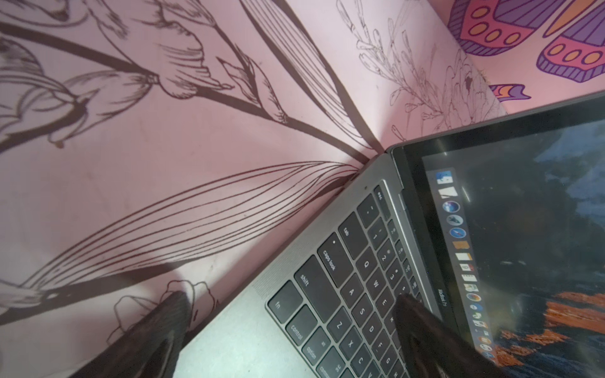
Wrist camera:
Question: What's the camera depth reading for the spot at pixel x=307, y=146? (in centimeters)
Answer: 12.1cm

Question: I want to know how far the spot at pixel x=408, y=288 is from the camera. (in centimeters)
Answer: 16.8cm

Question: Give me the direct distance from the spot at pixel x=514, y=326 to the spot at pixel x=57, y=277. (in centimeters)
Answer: 28.1cm

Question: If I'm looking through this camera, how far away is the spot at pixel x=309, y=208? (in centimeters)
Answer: 12.5cm

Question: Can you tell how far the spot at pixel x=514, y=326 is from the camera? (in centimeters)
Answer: 16.6cm

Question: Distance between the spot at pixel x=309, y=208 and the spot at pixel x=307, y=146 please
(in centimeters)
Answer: 3.4cm

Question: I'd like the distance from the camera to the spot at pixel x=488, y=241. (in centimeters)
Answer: 14.5cm

